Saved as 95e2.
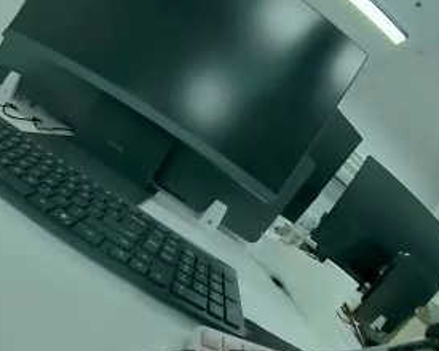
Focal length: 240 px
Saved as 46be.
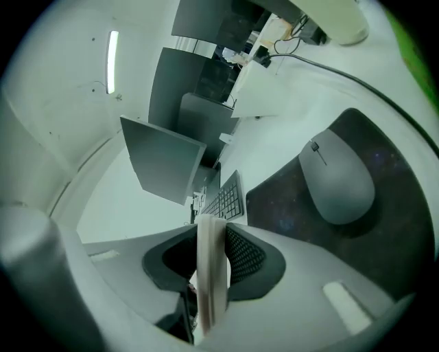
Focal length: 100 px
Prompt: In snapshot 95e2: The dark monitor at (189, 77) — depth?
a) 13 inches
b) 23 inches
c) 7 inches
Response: a

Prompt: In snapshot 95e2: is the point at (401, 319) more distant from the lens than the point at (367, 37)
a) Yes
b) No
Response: b

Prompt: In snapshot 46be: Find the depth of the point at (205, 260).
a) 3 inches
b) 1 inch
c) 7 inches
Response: a

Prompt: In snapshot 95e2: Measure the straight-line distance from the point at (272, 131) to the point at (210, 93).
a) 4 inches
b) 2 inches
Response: a

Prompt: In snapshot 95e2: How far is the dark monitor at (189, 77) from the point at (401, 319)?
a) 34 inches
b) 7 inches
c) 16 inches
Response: a

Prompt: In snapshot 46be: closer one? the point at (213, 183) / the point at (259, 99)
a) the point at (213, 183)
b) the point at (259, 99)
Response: b

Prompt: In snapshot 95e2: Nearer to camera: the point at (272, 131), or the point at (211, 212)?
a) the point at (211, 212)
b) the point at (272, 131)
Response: b

